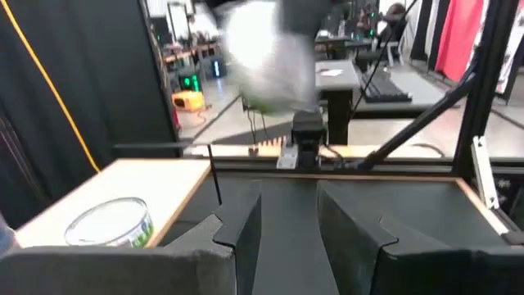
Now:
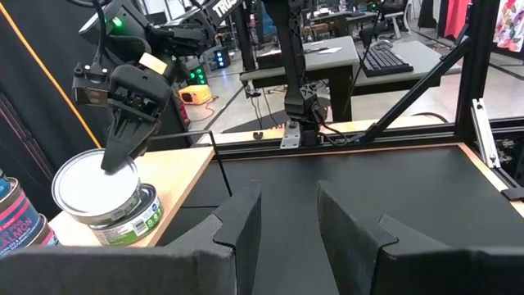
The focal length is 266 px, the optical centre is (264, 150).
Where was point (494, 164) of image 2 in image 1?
[492, 204]
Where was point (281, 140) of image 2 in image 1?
[277, 159]
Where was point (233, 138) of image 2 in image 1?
[228, 151]
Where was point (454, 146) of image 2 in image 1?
[452, 181]
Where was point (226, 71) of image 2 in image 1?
[221, 81]
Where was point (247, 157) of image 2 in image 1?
[242, 173]
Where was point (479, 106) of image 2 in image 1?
[479, 144]
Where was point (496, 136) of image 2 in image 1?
[494, 175]
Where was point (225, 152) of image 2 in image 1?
[221, 167]
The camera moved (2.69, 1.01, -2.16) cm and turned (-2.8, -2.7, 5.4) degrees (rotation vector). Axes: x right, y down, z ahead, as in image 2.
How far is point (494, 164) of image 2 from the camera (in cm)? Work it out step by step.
Match in image 1: (492, 204)
Lens distortion: small
With the camera's turn undone = (492, 204) rotated by (2.8, 2.7, -5.4) degrees = (517, 170)
Shift in x = 517 - 494 = 23 px
Pixels from centre = 517 - 264 = 253 px
Depth = (focal length × move right - pixels from centre × move ahead) / shift = (266 × 2.69 - 253 × (-2.16)) / 23 = (715.54 - (-546.48)) / 23 = 1262.02 / 23 = 54.9 cm
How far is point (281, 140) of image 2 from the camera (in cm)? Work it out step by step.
Match in image 1: (277, 159)
Lens distortion: small
With the camera's turn undone = (277, 159) rotated by (2.8, 2.7, -5.4) degrees = (290, 144)
Shift in x = 290 - 281 = 9 px, too small to triangulate
Depth by eye ≈ 79.8 cm
